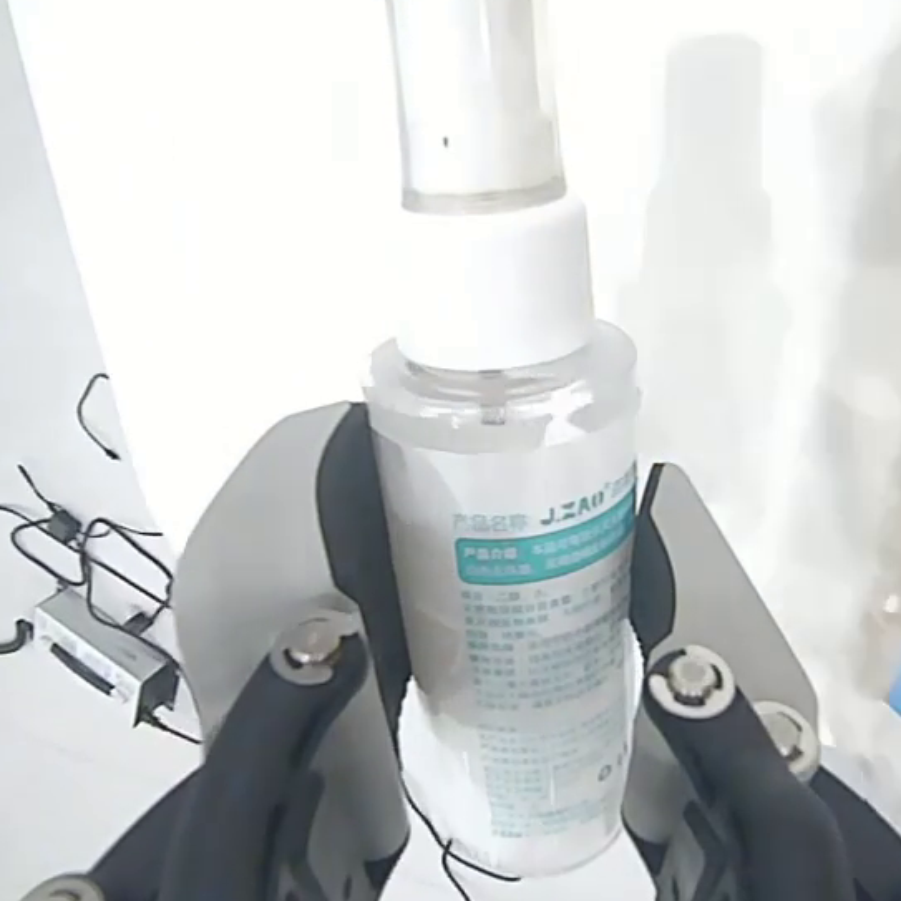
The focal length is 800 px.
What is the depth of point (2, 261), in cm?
110.4
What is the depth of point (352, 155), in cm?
19.0
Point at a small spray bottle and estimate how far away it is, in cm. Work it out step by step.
Location: (503, 404)
Edges: (369, 404), (638, 404)
Size in the image = 638 - 369 = 269 px
Actual size ≈ 3.6 cm
Depth = focal length × actual size / size in the image = 800 × 3.6 / 269 = 10.7 cm
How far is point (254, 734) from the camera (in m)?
0.08
